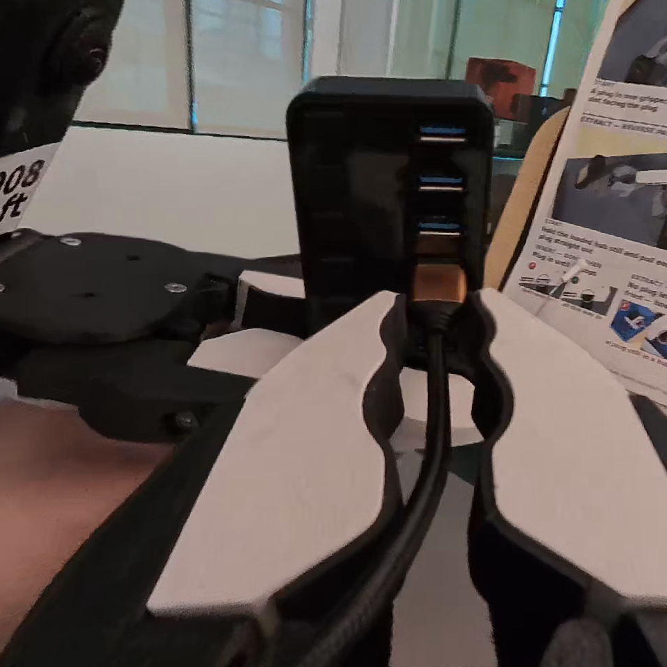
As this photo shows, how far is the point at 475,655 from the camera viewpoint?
34.3 cm

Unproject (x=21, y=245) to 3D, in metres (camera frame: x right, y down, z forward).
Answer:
(-0.087, -0.026, 0.184)

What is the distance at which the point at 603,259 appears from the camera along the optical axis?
410 millimetres

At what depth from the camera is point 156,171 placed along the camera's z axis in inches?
119.07

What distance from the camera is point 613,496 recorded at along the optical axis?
70 millimetres

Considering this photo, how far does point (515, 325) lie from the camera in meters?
0.107

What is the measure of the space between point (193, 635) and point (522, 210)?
466mm

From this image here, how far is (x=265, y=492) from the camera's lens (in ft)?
0.266

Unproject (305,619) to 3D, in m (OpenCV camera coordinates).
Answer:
(-0.002, 0.034, 0.069)

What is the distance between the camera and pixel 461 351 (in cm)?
15.5

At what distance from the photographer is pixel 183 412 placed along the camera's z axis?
0.139 metres

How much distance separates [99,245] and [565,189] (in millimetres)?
373

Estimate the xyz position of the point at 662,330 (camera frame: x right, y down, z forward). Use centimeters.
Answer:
(24.5, -0.3, 37.1)

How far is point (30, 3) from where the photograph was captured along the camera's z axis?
12.8cm
